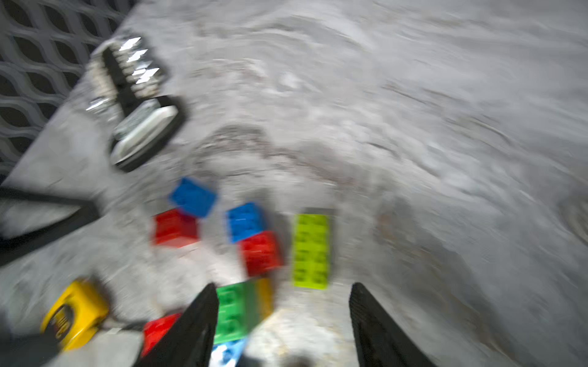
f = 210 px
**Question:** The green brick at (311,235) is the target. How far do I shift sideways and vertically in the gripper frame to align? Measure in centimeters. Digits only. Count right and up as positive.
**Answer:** (2.4, -4.9)

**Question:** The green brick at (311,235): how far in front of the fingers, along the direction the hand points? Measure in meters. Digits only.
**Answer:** 0.097

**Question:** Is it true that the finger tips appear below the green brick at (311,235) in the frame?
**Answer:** yes

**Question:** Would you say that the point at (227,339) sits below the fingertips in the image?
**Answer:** yes

